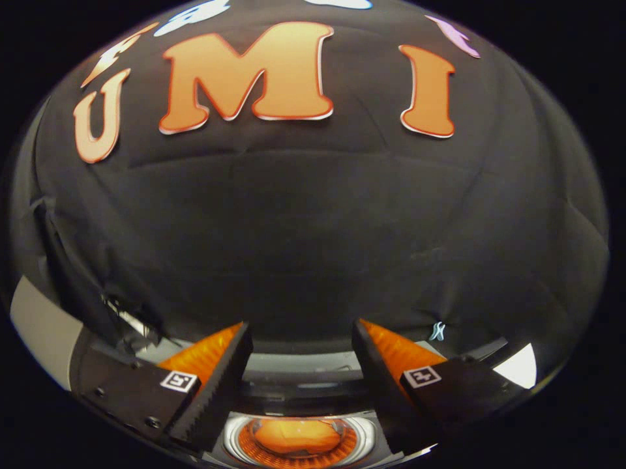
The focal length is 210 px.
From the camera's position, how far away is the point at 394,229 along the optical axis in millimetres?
538

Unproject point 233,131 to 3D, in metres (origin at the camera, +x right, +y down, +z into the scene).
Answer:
(-0.162, -0.250, 0.375)

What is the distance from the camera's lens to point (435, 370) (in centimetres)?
6.4

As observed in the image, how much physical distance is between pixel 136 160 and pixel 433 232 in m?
0.845

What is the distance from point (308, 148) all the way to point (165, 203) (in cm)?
38.5

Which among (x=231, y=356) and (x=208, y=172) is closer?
(x=231, y=356)

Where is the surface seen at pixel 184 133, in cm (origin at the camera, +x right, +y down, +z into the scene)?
(-27.8, -26.1, 35.9)

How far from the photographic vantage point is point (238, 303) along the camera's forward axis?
0.651 m

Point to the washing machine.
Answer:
[302, 374]

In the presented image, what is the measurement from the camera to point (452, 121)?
379 millimetres

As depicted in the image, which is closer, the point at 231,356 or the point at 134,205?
the point at 231,356

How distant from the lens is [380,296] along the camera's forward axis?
68.1 cm

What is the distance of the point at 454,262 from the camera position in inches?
24.81

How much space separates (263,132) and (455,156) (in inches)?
18.72

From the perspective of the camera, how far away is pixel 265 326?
73.6 cm

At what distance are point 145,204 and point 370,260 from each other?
2.137ft

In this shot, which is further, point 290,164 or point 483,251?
point 483,251

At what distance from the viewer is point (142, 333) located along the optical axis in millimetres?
785
